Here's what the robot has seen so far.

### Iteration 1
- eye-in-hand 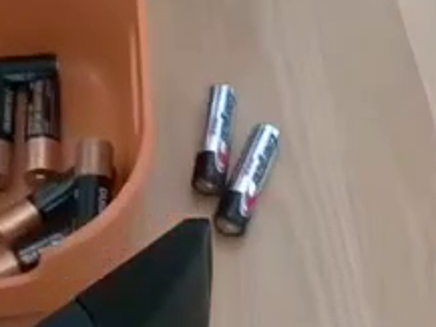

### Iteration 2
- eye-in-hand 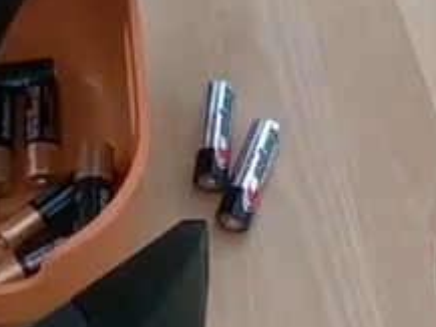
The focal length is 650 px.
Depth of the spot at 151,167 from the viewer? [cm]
about 27.5 cm
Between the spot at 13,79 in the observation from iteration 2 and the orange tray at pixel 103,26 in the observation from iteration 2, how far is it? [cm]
about 4.6 cm
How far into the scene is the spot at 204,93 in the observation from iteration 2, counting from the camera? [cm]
about 29.6 cm
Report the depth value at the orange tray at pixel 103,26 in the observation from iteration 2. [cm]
about 26.6 cm
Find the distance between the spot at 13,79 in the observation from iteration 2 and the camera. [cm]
about 27.9 cm
